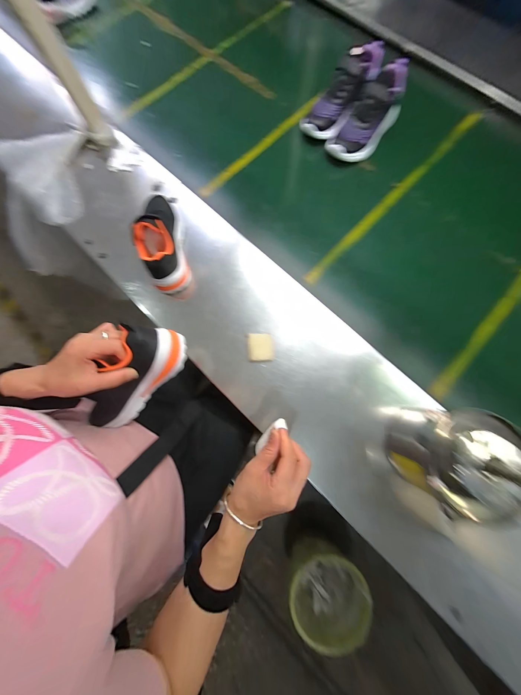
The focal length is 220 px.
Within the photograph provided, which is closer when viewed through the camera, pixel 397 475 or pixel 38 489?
pixel 38 489

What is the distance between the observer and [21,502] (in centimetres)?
20.2

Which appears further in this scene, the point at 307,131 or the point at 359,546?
the point at 359,546

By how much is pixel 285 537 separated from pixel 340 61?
1.755 m

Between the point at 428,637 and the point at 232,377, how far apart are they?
5.382ft

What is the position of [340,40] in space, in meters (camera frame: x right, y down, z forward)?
(0.289, -1.107, 0.808)

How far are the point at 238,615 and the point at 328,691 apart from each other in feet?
1.592

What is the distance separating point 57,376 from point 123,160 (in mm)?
582

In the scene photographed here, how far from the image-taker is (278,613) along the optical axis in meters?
1.094

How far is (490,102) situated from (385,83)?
1.228 ft

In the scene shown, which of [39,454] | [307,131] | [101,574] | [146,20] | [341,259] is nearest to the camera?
[101,574]

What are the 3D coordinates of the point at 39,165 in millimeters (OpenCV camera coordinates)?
(-552, -455, 561)

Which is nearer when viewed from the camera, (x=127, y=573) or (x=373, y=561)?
(x=127, y=573)

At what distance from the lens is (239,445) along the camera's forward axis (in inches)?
16.90

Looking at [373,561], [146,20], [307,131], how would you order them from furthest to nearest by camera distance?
[373,561] → [146,20] → [307,131]

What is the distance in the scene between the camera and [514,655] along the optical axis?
0.349 metres

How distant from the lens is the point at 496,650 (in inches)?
13.44

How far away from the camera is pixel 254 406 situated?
43.1 cm

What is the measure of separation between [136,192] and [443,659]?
7.046 feet

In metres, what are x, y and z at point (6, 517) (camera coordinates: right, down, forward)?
(-0.213, 0.143, 0.188)

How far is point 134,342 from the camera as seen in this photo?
30.8 cm

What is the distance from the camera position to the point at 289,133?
61.9cm

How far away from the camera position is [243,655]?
3.484 feet
